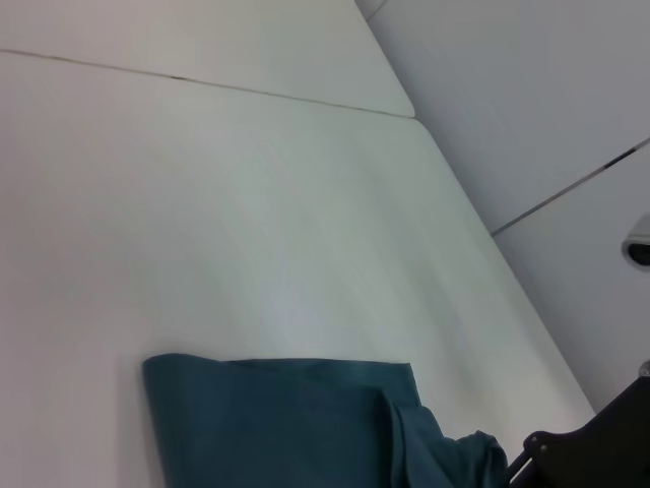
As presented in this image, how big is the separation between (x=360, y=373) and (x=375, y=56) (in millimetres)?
558

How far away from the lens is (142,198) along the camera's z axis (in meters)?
0.427

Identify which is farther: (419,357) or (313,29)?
(313,29)

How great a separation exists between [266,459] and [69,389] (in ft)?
0.398

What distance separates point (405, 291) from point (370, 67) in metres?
0.382

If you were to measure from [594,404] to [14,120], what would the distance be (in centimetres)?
76.4

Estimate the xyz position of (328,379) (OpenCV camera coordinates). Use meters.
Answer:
(0.007, 0.096, 0.452)

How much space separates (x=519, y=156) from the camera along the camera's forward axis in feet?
2.777

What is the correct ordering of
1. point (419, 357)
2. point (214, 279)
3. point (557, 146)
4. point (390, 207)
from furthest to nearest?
point (557, 146)
point (390, 207)
point (419, 357)
point (214, 279)

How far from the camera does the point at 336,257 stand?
56.0 cm

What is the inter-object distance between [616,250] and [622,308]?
75mm

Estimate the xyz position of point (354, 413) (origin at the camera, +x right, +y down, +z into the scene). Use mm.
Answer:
(26, 116, 438)

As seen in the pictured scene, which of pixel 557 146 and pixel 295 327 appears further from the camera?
pixel 557 146

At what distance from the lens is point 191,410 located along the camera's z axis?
1.160 feet

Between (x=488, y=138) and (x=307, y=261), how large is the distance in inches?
17.80

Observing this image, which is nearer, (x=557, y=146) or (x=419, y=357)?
(x=419, y=357)

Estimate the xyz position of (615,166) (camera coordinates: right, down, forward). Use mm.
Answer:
(372, -103, 781)

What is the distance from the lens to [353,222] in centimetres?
61.5

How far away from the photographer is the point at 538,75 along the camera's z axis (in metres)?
0.818

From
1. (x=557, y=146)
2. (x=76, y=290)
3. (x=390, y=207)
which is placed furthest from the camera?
(x=557, y=146)

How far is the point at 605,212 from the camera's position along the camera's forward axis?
79.5 cm

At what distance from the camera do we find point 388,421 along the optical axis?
1.476ft

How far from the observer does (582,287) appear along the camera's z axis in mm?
823
